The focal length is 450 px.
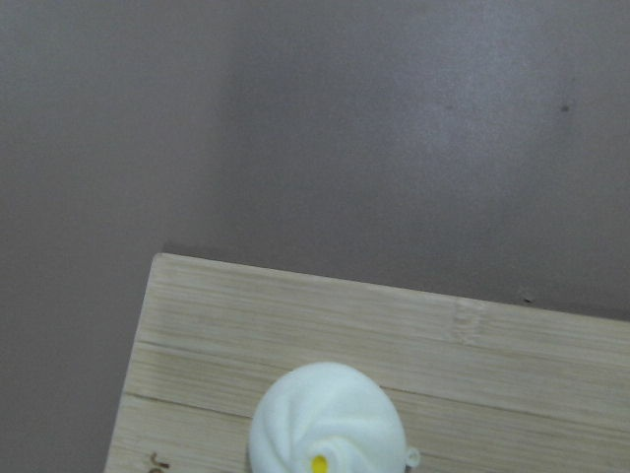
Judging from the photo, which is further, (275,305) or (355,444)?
(275,305)

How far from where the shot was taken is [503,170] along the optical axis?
22.1 centimetres

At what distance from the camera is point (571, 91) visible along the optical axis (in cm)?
22.5

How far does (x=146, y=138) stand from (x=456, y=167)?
16.3cm

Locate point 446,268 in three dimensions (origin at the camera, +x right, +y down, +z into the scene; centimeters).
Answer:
(6.1, 1.6, 21.4)

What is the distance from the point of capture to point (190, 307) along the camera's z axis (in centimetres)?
20.6

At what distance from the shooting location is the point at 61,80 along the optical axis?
25.7cm

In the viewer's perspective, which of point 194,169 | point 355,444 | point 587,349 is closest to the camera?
point 355,444

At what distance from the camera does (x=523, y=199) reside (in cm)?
21.7

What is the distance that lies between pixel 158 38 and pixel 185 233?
11.4 cm

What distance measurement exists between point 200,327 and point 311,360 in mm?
52

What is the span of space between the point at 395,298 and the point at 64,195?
0.18 meters

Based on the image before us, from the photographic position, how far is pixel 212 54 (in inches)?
9.86

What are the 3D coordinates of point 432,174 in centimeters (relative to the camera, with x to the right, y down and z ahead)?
(5.7, -3.0, 22.4)

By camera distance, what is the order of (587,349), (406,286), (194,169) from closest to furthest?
(587,349), (406,286), (194,169)

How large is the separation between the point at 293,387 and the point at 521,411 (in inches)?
3.64

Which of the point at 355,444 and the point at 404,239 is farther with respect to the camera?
the point at 404,239

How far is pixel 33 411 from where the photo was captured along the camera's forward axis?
222 mm

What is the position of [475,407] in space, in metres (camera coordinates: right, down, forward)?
(0.065, 0.070, 0.184)

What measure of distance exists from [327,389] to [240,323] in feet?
0.18

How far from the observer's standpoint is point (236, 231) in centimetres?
22.9

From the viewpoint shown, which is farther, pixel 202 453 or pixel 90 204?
pixel 90 204

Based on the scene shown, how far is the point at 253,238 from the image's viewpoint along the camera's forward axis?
0.23m
